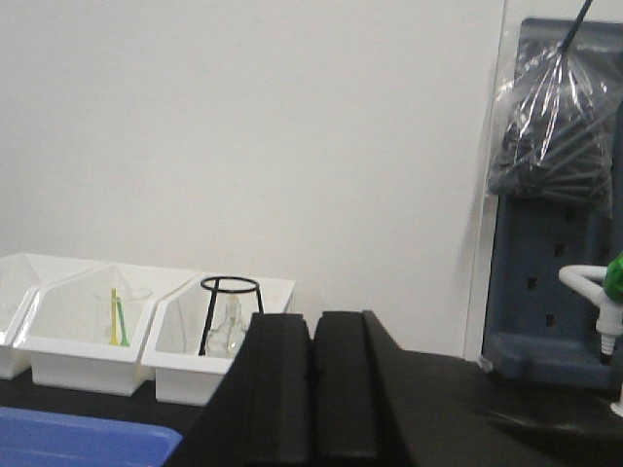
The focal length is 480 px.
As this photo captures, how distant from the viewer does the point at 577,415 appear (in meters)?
0.637

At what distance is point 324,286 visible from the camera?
2.755 ft

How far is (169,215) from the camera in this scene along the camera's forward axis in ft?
2.791

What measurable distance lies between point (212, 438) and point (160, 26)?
0.856 meters

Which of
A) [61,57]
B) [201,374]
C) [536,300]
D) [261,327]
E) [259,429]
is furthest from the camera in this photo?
[61,57]

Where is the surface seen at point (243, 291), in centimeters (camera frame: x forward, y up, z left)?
(63.5, -9.3, 8.9)

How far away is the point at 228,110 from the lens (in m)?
0.818

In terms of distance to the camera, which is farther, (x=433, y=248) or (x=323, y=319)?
(x=433, y=248)

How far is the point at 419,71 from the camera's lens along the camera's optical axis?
781mm

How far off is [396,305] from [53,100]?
0.695 m

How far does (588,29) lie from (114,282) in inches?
32.42

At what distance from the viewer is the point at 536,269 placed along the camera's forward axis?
0.774m

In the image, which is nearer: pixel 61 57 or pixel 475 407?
pixel 475 407

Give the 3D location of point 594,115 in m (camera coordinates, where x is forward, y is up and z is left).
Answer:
(0.705, 0.154, -0.409)

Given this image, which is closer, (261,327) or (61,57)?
(261,327)

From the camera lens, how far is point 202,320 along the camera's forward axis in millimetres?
732

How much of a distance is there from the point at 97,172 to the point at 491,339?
72.3cm

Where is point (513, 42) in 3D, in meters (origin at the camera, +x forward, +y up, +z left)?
(0.748, 0.276, -0.310)

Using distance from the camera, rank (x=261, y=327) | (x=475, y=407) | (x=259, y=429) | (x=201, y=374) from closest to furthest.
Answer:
(x=259, y=429)
(x=261, y=327)
(x=201, y=374)
(x=475, y=407)

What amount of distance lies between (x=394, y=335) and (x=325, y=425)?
78.5cm

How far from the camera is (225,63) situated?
0.809 m

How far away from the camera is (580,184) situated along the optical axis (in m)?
0.702

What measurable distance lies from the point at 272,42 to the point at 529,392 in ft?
2.184
